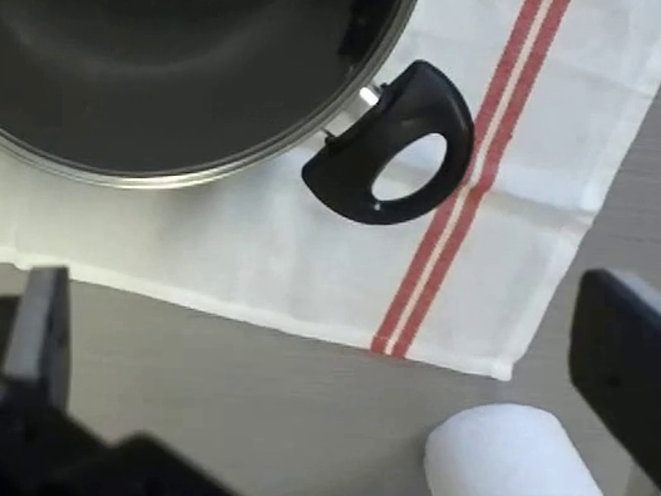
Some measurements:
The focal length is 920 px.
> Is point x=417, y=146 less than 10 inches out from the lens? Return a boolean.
false
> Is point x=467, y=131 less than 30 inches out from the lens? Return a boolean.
true
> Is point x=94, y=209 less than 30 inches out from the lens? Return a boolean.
true
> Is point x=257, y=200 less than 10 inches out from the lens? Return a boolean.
false
